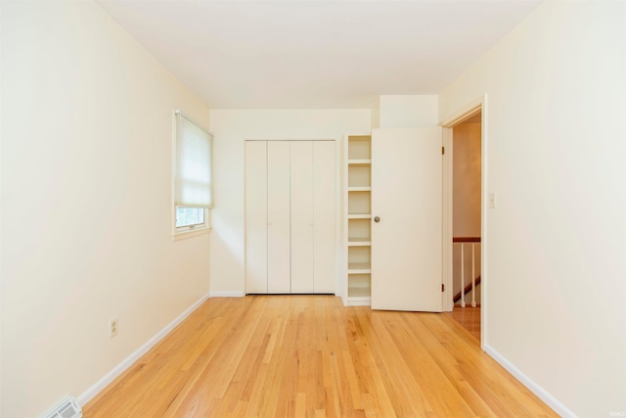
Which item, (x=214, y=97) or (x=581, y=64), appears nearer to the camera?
(x=581, y=64)

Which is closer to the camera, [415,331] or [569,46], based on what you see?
[569,46]

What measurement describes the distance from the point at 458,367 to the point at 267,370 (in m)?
1.33

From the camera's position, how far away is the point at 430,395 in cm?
174

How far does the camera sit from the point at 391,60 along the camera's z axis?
2.44m

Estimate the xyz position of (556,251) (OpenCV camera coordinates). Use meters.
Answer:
(1.36, 0.24, 1.65)

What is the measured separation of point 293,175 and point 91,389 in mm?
2745

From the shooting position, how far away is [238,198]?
371cm

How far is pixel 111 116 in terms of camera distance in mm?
1893

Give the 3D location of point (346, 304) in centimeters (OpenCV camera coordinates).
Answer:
(38, 109, 336)

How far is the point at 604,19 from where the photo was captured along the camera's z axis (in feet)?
4.53

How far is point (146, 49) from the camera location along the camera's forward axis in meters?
2.27

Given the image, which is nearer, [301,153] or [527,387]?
[527,387]

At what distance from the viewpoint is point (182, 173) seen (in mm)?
2865

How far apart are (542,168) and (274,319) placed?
2.52 m

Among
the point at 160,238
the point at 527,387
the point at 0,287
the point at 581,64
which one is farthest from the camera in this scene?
the point at 160,238

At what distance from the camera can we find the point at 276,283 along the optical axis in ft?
12.5

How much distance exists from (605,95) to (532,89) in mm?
479

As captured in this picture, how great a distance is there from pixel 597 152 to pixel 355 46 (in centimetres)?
162

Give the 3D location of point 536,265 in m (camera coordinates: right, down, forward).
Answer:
(1.36, 0.35, 1.79)

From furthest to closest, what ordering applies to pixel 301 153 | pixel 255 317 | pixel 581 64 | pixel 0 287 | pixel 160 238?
pixel 301 153, pixel 255 317, pixel 160 238, pixel 581 64, pixel 0 287

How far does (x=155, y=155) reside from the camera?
96.0 inches

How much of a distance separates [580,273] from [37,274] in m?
2.68
